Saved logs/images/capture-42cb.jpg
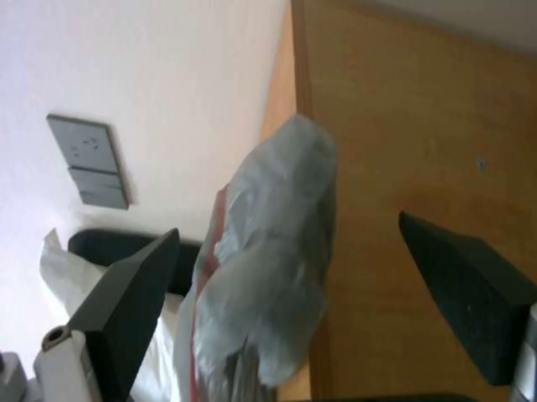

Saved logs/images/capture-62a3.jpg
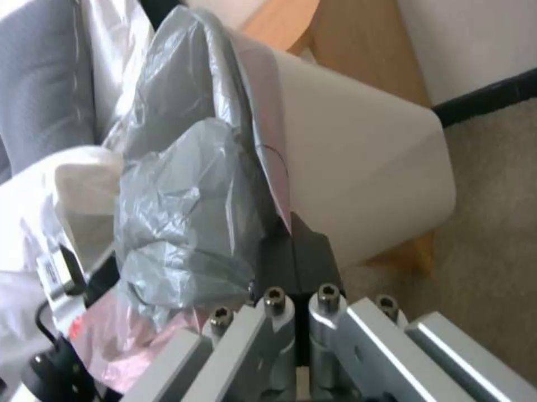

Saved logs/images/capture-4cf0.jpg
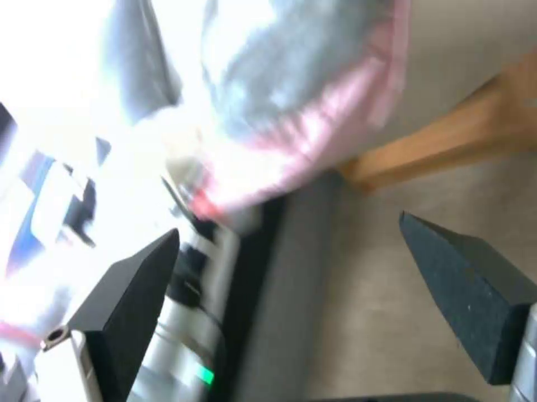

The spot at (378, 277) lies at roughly 0.65 m from the camera.
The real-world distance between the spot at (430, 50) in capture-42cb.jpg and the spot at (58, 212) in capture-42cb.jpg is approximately 0.69 m.
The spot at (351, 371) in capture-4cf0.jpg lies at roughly 0.63 m from the camera.
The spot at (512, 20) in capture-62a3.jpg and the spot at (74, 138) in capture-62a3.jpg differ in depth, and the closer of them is the spot at (512, 20) in capture-62a3.jpg.
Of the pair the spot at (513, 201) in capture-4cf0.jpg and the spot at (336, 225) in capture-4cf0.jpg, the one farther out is the spot at (336, 225) in capture-4cf0.jpg.
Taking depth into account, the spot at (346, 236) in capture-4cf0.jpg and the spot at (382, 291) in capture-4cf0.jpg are 0.18 m apart.
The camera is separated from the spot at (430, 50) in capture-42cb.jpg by 0.28 m.
